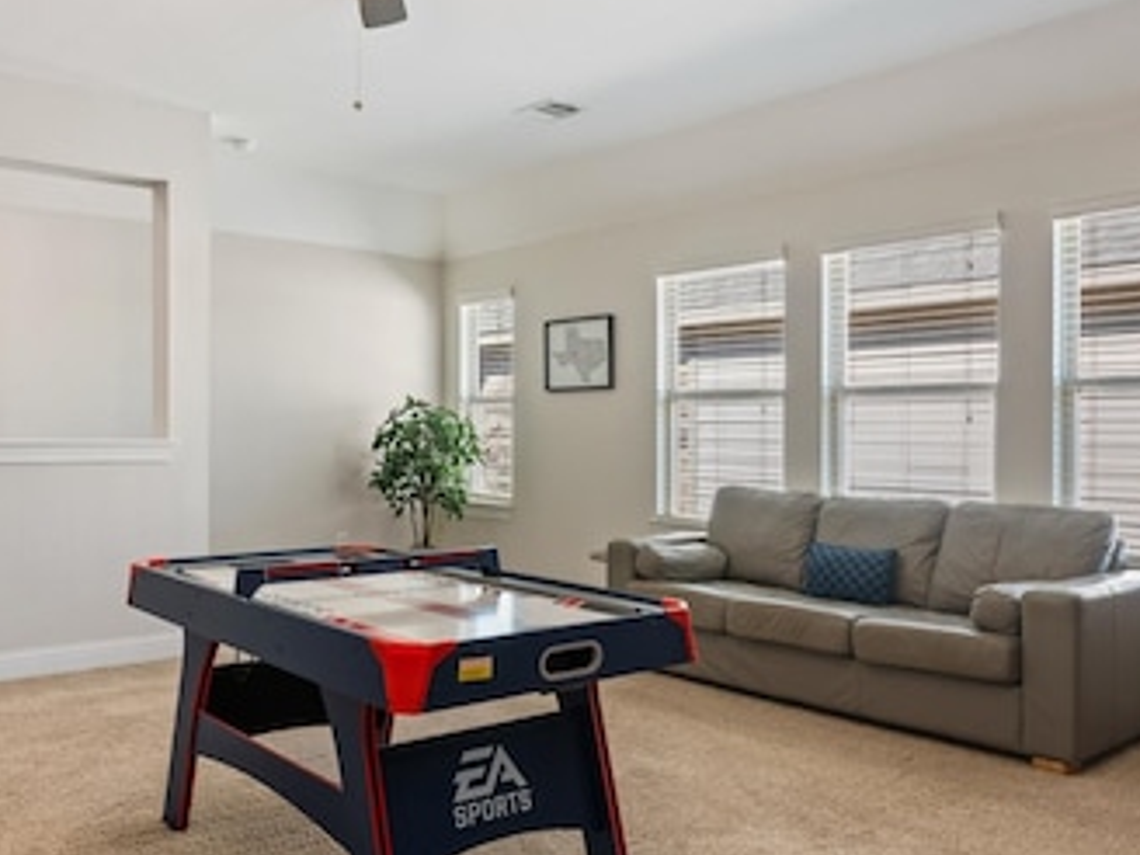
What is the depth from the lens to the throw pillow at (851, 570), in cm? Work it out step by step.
Edges: (803, 570), (899, 579)
Physical size across the line of sight: about 40.5 cm
Size in the image = sqrt((899 - 803)^2 + (579 - 570)^2) = 96 px
Focal length: about 1110 px
Depth = focal length * physical size / size in the image = 1110 * 40.5 / 96 = 468.3 cm
